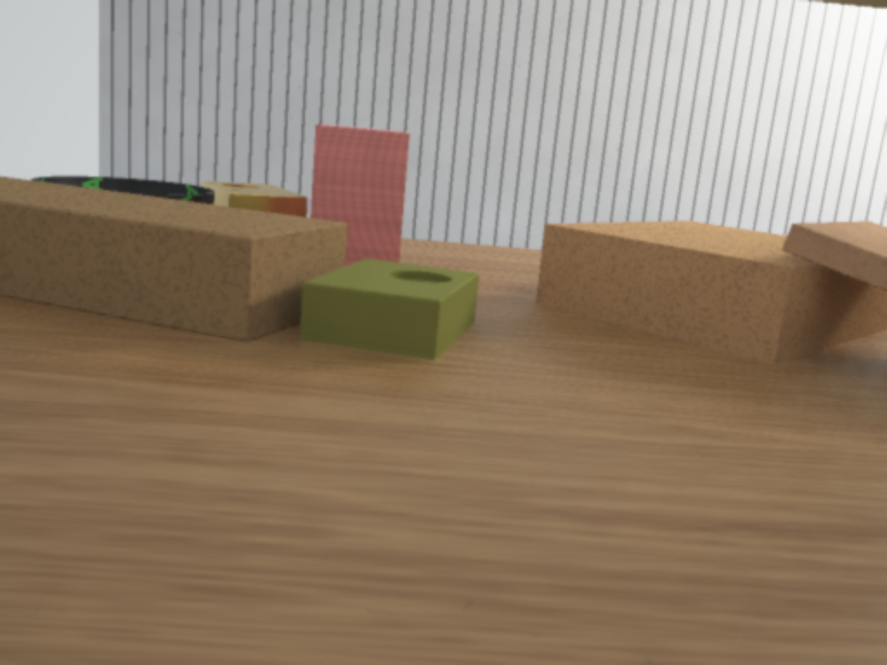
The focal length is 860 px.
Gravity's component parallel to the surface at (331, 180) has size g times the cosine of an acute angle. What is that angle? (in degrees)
Approximately 0 degrees
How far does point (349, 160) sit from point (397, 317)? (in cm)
Approximately 15 cm
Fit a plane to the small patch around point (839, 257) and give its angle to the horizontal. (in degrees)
Approximately 90 degrees
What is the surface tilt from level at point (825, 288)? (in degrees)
Approximately 90 degrees
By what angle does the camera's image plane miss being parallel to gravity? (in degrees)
Approximately 13 degrees
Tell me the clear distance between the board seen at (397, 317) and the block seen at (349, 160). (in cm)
Approximately 7 cm
